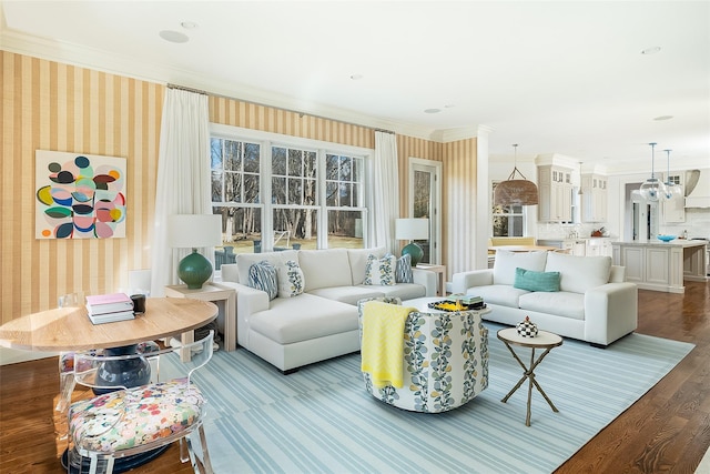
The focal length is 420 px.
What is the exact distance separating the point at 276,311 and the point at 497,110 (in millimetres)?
4120

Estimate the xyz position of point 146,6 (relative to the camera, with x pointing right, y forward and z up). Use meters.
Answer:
(-1.48, 2.97, 1.65)

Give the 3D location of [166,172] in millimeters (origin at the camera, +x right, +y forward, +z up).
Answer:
(-1909, 4227, 653)

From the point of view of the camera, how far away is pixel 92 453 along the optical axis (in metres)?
1.53

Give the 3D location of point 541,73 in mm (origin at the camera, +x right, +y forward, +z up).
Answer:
(1928, 4293, 1682)

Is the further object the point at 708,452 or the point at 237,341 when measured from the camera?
the point at 237,341

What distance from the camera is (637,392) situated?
3.05 meters

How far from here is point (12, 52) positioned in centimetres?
350

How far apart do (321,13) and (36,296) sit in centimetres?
341

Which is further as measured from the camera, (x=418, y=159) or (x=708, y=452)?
(x=418, y=159)

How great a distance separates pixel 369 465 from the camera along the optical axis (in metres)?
2.14

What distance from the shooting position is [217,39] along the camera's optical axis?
3.51 m

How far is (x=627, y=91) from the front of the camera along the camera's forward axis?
16.0ft

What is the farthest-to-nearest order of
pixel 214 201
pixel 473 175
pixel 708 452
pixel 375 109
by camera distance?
pixel 473 175 > pixel 375 109 > pixel 214 201 > pixel 708 452

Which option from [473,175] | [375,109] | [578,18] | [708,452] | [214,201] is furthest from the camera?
[473,175]

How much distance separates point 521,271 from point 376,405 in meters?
3.02

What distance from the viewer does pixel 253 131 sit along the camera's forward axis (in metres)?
4.96

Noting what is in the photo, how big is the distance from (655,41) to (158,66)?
4.54 metres

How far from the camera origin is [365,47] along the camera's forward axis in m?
3.65

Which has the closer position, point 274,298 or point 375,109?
point 274,298

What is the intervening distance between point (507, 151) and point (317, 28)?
6743mm

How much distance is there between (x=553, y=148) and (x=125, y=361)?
8.67m

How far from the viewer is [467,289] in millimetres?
5297
